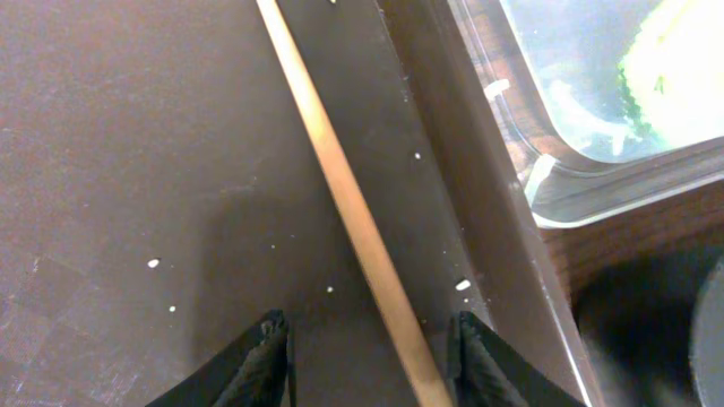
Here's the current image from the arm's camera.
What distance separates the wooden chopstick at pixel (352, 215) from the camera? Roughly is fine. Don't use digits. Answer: one hundred millimetres
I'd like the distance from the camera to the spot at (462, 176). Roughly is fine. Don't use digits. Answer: one hundred four millimetres
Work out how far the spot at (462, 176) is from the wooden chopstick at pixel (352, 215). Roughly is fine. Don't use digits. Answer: thirty-three millimetres
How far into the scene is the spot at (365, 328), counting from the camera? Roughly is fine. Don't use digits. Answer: ninety-nine millimetres
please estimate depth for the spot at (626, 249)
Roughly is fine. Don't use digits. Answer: one hundred seven millimetres
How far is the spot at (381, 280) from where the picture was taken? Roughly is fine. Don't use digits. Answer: ninety-seven millimetres
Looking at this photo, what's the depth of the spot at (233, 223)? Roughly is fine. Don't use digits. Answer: one hundred millimetres
